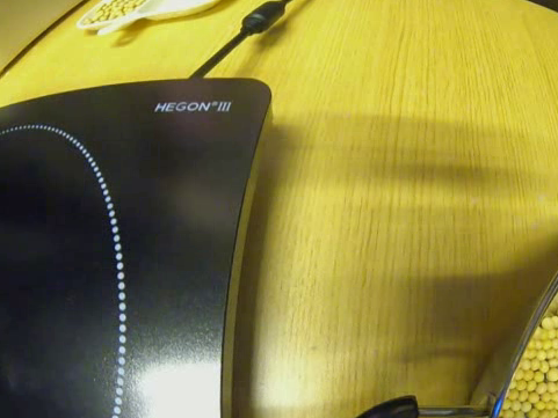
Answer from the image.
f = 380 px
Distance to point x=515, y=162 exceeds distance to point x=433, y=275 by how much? ~3.3 centimeters
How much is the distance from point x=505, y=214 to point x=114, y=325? ~19.7 centimeters
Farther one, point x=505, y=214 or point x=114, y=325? Point x=505, y=214
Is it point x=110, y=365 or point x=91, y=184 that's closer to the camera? Point x=110, y=365
